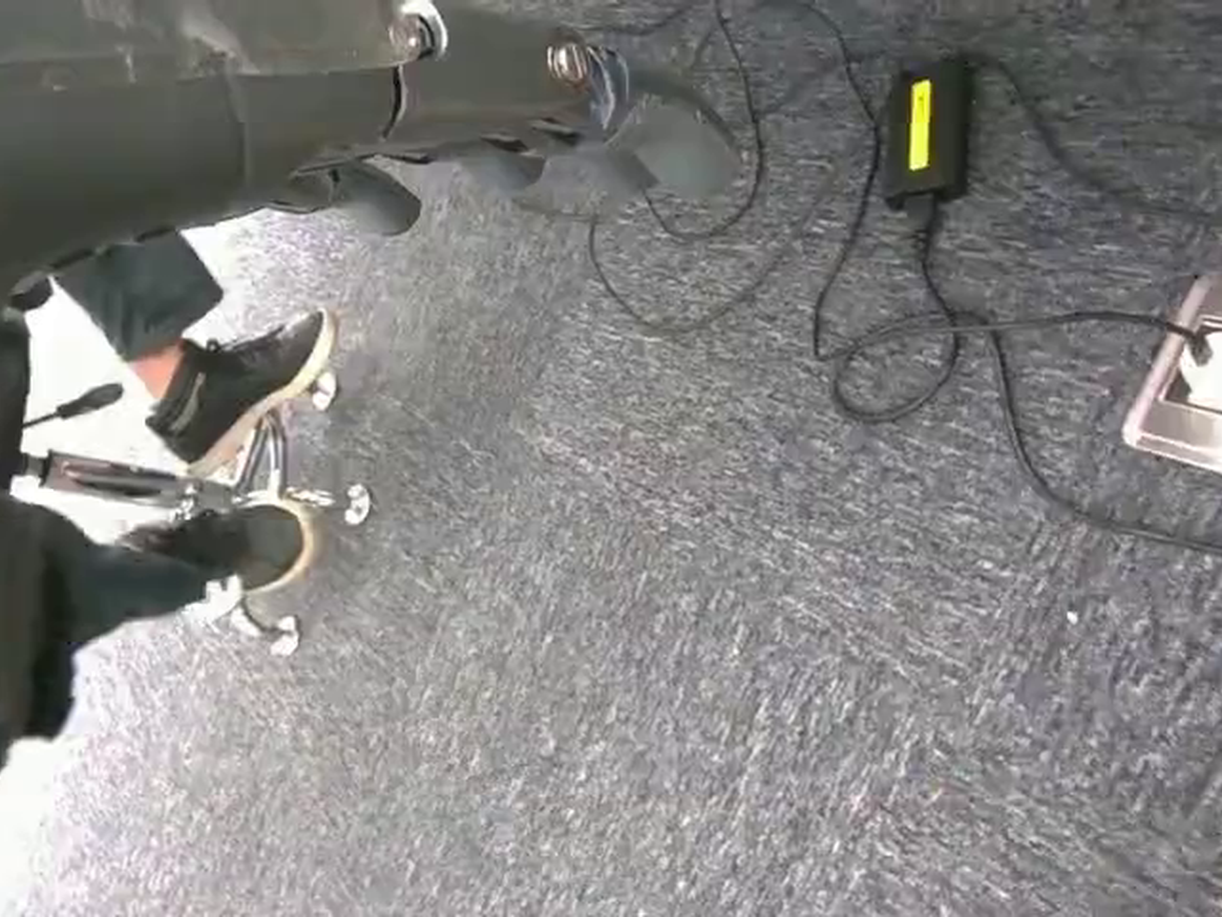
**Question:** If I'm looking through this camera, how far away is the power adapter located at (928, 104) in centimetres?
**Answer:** 63.2 cm

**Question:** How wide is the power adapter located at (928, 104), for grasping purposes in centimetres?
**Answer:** 6.0 cm

